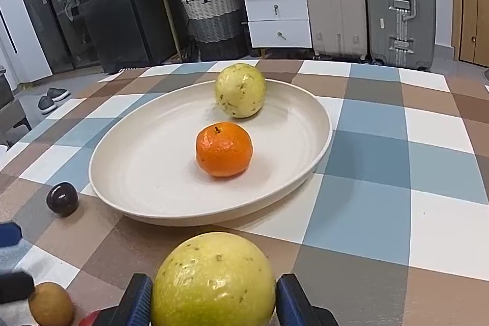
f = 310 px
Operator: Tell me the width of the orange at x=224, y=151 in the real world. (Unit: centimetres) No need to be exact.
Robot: 5 centimetres
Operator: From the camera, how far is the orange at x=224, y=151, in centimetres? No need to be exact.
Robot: 23 centimetres
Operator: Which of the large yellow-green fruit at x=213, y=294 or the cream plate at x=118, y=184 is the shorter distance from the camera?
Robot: The large yellow-green fruit
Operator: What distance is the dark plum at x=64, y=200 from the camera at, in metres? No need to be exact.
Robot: 0.26 metres
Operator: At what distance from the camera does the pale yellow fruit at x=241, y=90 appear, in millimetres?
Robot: 284 millimetres
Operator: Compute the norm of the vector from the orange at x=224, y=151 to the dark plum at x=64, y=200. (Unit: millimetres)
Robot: 150 millimetres
